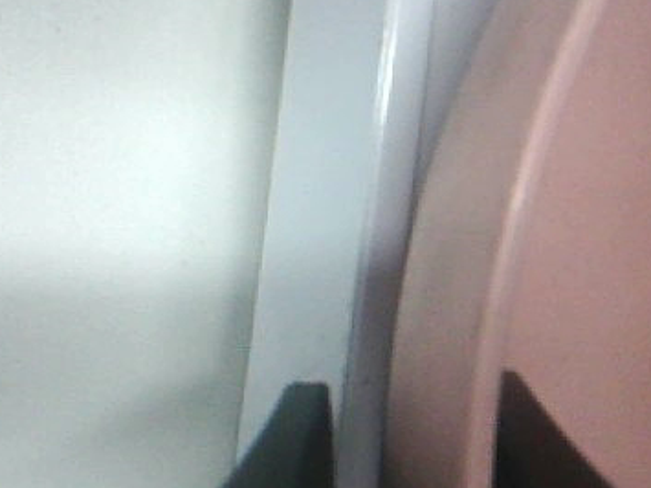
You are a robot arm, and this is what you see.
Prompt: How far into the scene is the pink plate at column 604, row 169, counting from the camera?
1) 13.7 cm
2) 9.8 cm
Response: 1)

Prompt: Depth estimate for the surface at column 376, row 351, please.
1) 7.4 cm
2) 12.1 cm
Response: 2)

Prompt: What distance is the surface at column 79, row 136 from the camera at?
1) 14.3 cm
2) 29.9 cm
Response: 1)

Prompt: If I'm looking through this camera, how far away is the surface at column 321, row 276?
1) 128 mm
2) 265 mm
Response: 1)

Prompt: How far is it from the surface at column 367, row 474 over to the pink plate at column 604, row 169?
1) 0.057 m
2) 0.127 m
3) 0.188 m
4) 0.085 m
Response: 1)

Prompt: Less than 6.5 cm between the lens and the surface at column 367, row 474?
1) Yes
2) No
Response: 2)

